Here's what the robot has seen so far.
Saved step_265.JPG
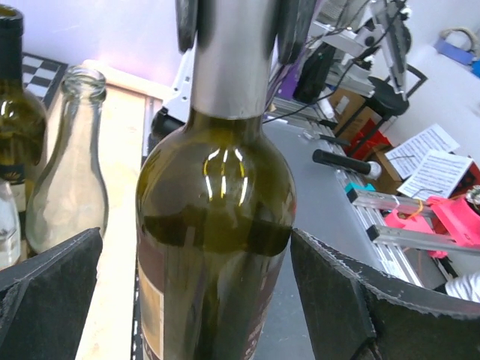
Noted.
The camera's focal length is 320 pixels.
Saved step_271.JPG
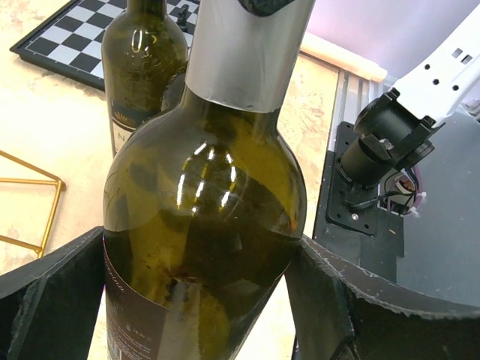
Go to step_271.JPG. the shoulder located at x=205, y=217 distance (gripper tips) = 0.054 m
